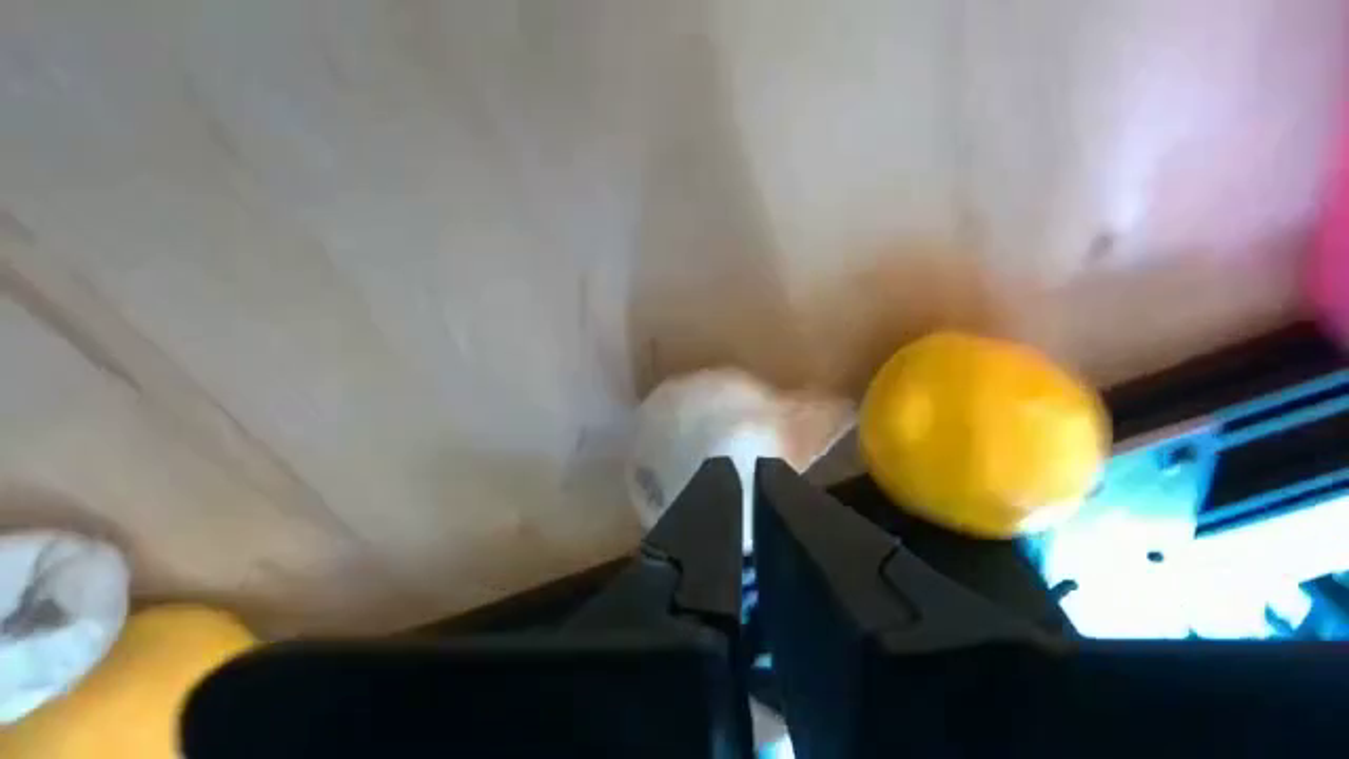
Exceeds 3 centimeters in width: the lemon? -> yes
please estimate depth for the lemon
Roughly is fine. -> 16 centimeters
